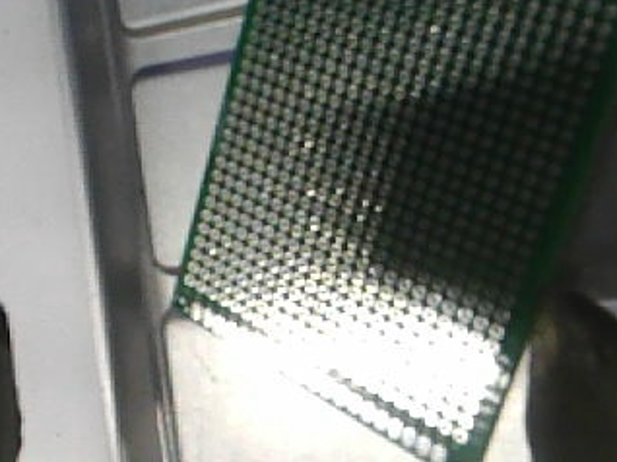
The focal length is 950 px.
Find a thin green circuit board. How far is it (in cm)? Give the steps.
Location: (427, 66)
Edges: (225, 102), (569, 224)
Size in the image = √((569 − 225)² + (224 − 102)²) = 365 px
Real size ≈ 5.9 cm
Depth = focal length × real size / size in the image = 950 × 5.9 / 365 = 15.4 cm
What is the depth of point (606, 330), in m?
0.10
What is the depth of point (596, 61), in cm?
12.7
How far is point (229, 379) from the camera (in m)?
0.17
